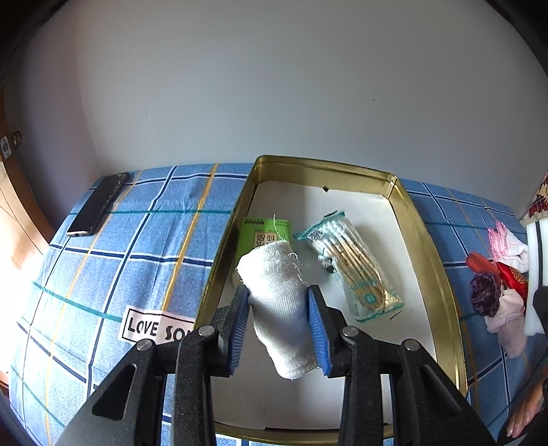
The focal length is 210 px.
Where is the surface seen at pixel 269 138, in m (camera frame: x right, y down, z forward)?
(-0.010, -0.155, 0.308)

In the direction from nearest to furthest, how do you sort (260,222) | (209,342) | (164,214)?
(209,342)
(260,222)
(164,214)

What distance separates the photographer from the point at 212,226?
0.786 ft

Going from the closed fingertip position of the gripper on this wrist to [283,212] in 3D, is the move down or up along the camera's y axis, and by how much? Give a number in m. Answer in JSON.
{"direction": "up", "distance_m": 0.063}

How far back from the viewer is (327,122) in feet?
0.937

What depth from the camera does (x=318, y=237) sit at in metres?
0.189

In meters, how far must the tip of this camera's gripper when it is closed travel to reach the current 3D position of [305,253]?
0.088

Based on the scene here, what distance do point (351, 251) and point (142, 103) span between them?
37.5 centimetres

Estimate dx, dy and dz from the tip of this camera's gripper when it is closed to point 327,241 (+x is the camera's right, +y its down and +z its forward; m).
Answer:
(0.047, -0.030, 0.057)

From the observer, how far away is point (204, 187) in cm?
28.8

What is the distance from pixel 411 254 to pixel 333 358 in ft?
0.635

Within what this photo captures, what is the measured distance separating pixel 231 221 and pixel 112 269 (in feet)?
0.531

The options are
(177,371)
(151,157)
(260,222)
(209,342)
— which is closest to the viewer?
(177,371)

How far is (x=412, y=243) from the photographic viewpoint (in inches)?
8.03

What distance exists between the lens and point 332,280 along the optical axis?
0.190m

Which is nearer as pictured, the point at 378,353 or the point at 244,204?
the point at 378,353

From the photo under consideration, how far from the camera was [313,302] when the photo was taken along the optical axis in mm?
102

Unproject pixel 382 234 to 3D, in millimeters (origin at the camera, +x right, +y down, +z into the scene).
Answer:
(128, -2, 232)

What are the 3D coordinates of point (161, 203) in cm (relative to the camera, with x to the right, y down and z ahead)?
(-16.4, -4.7, 26.6)

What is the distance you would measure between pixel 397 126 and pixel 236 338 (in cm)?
37.1

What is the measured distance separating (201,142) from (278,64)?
0.175 m

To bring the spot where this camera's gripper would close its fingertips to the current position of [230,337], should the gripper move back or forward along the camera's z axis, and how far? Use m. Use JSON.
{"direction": "back", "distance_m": 0.054}

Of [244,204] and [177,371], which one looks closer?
[177,371]

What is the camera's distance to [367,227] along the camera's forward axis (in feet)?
0.787

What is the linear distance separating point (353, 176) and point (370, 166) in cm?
10.4

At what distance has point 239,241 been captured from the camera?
182mm

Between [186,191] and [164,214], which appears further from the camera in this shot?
[186,191]
